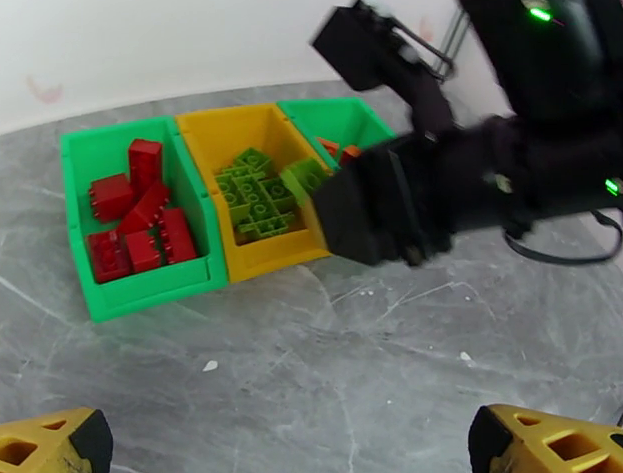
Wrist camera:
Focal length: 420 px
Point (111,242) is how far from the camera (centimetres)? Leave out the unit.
34.6
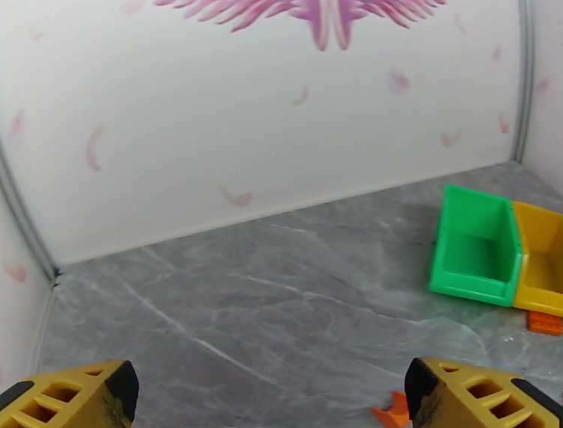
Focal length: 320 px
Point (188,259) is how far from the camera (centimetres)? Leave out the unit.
47.2
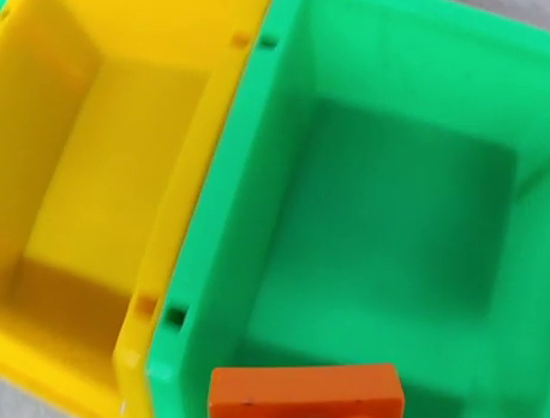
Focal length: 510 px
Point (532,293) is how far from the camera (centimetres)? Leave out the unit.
15.5
